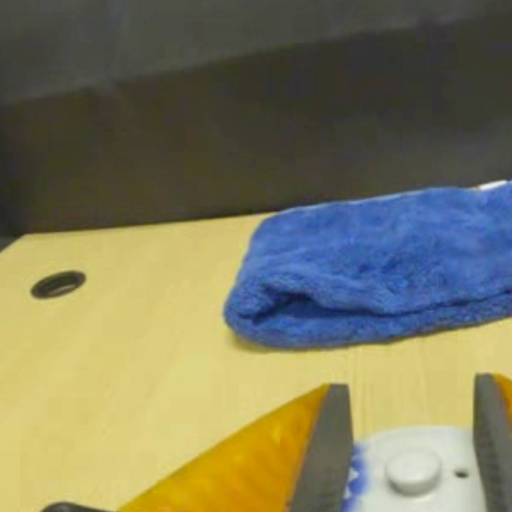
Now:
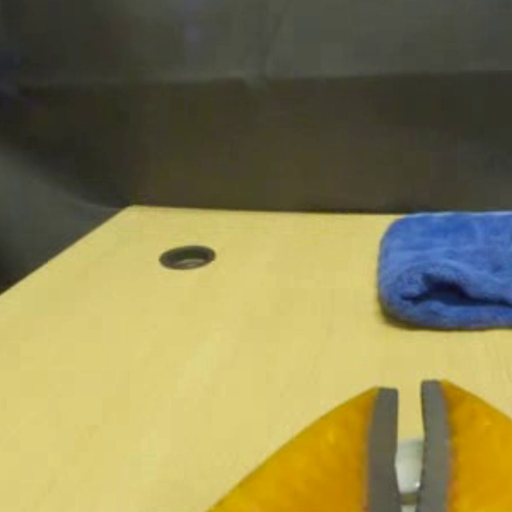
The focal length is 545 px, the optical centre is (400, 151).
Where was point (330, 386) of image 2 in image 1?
[157, 420]
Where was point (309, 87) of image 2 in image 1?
[164, 83]
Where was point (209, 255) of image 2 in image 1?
[80, 279]
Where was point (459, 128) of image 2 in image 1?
[336, 105]
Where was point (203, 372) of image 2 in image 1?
[36, 416]
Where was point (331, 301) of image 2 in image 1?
[186, 321]
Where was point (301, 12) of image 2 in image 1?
[143, 3]
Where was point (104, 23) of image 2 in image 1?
out of view
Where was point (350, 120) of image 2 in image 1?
[214, 113]
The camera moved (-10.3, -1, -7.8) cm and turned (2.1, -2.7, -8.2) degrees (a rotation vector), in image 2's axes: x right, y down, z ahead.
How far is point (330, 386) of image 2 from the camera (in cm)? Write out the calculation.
Same point in image 1: (157, 420)
Lens distortion: too large to triangulate
Depth by eye ≈ 31.9 cm
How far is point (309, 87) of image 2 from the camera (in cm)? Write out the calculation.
Same point in image 1: (164, 83)
Lens distortion: too large to triangulate
Depth by eye ≈ 61.5 cm
